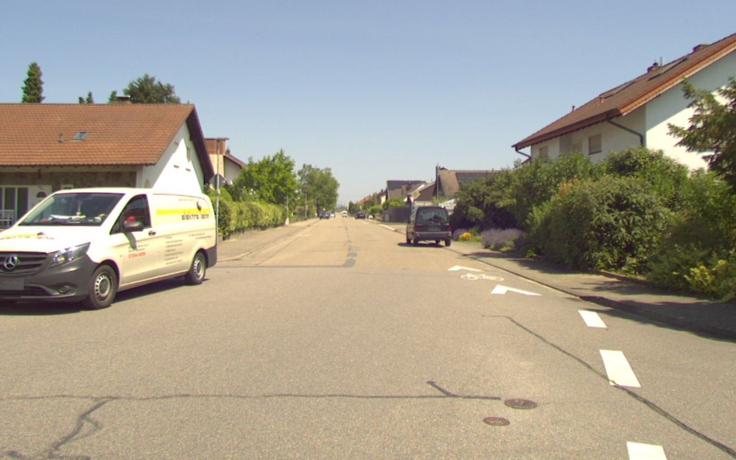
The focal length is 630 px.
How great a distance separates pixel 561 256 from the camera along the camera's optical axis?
18.1 metres

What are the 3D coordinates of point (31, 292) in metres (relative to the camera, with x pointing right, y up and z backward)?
(-4.89, -0.88, -9.04)

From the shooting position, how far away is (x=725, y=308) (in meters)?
9.88

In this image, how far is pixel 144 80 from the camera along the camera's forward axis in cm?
5730

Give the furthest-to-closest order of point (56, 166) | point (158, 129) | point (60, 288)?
point (158, 129), point (56, 166), point (60, 288)

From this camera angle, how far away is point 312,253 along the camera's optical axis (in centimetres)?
2380

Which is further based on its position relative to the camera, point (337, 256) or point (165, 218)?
point (337, 256)

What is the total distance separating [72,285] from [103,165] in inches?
873

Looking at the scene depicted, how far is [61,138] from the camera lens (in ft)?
104

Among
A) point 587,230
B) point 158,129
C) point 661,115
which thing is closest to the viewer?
point 587,230

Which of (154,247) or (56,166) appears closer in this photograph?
(154,247)

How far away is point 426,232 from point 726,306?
59.9 ft

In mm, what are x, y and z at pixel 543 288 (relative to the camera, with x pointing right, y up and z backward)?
(3679, -1176, -13546)

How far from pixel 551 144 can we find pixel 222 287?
2581 centimetres

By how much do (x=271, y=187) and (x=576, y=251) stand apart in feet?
157

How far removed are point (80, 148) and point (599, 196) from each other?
25616 millimetres

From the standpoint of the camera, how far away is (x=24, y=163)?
29429 mm

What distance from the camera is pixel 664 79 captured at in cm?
2414

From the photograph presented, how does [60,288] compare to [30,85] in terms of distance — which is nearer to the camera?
[60,288]

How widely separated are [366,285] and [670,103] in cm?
1789

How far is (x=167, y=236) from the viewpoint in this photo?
1106 cm

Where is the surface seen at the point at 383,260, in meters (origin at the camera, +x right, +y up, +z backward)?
(0.48, -0.94, -20.67)

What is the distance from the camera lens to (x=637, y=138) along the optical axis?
25.6 meters
